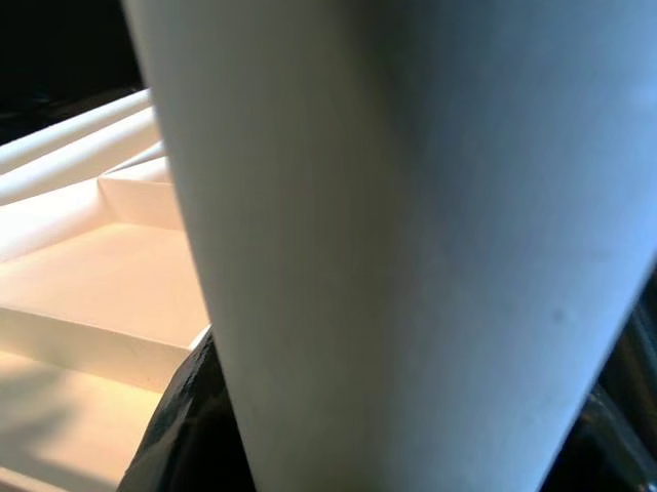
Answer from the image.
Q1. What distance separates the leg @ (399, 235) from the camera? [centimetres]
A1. Close to 4.7 cm.

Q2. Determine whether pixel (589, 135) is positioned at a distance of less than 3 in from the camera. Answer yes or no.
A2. yes

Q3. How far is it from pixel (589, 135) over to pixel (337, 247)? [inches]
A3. Looks like 1.2 in.

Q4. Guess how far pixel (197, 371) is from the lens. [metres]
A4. 0.064 m.

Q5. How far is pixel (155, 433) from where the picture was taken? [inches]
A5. That's 2.4 in.

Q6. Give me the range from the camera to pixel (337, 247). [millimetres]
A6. Close to 49 mm.

